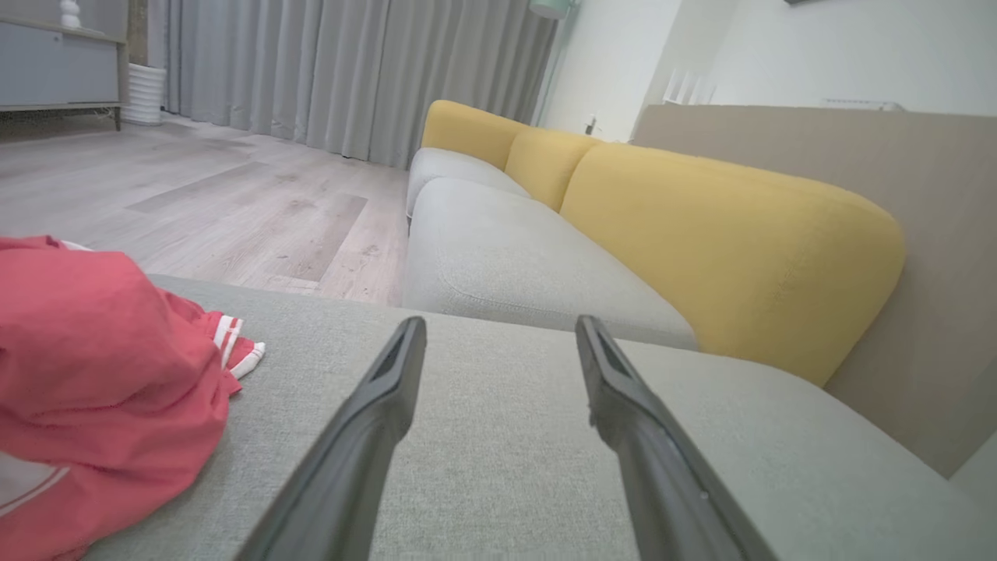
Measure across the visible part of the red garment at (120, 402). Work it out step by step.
Real span ≈ 12.8 cm
Edge pixels: (120, 253), (120, 529)
Apparent span = 529 - 253 = 276 px
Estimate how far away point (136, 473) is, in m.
0.161
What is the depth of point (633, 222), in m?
1.141
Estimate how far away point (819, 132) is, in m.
0.967
